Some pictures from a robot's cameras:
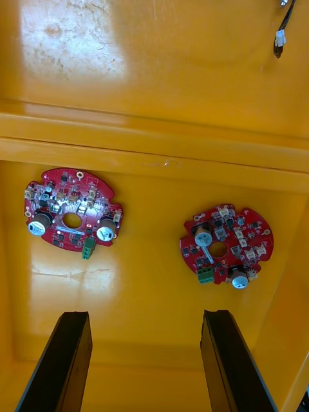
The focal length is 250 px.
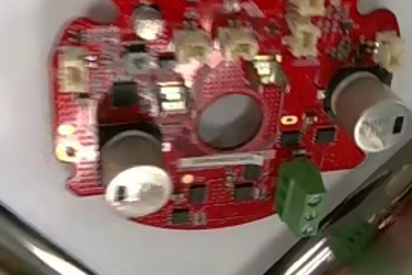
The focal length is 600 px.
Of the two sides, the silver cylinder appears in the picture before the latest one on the left.
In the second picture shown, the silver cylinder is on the left.
